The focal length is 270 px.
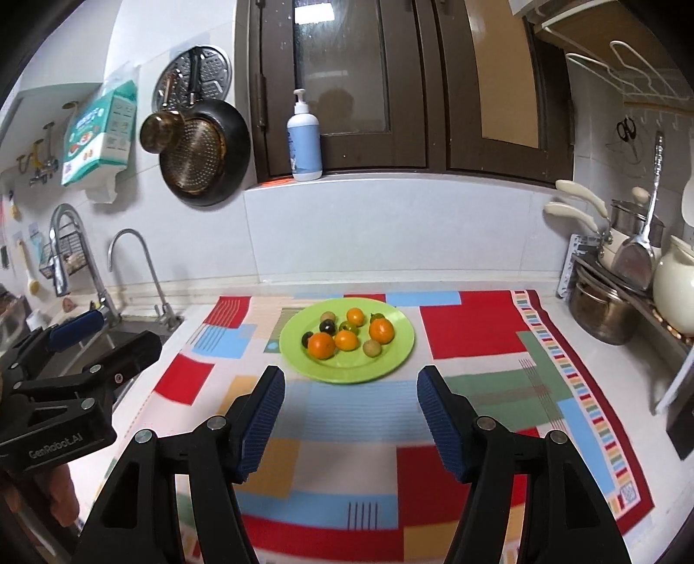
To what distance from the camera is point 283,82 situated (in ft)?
1.334

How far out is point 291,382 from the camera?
1.200 feet

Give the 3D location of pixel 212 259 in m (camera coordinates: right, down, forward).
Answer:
(-0.314, -0.089, 0.547)

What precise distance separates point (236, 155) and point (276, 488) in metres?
0.513

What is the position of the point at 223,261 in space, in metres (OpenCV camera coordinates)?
(-0.287, -0.084, 0.549)

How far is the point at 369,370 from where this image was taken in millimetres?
361

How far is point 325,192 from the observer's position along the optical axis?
1.533ft

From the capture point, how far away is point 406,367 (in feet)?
1.252

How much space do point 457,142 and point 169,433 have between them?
2.352ft

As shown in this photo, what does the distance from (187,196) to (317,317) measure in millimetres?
367

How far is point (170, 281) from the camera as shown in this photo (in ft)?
1.913

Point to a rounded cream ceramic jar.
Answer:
[675, 286]

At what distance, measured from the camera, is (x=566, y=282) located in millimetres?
478

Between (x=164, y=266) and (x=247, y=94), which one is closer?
(x=247, y=94)

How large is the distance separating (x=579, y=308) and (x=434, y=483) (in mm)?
475

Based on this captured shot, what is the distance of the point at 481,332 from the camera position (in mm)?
437

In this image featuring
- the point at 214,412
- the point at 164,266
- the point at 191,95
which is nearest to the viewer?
the point at 214,412

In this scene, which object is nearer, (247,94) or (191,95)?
(191,95)
